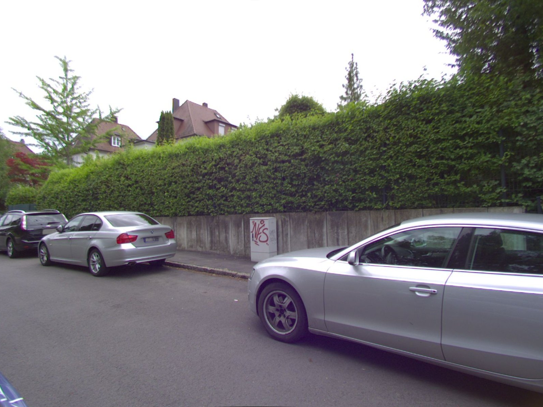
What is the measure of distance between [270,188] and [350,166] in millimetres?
2358

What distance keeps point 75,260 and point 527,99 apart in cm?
943

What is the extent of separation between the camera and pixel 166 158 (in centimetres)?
1163

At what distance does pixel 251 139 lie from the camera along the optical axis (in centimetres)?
922

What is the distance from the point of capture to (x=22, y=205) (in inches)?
849

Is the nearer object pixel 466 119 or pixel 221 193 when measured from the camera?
pixel 466 119

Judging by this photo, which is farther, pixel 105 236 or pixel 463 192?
pixel 105 236

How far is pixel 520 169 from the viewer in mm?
5647

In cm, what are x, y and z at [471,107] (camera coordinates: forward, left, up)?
(604, -348, 163)

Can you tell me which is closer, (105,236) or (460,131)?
(460,131)

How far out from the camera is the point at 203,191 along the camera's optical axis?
1034 cm

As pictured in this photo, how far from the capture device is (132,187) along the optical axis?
12.3m

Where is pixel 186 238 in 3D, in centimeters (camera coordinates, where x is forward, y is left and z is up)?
(1053, 266, -106)

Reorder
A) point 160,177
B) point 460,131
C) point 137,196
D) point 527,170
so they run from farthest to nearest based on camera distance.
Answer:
point 137,196 → point 160,177 → point 460,131 → point 527,170

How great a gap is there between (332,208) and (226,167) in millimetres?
3612

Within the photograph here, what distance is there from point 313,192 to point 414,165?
2257mm

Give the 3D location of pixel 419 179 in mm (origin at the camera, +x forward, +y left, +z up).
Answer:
(6453, -2754, 442)

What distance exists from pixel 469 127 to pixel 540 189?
1.93 metres

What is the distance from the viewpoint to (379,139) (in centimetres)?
803

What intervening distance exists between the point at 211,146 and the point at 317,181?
374 cm

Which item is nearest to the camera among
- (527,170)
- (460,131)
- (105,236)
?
(527,170)

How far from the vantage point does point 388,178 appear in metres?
6.79

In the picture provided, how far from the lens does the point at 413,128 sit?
7.70 m
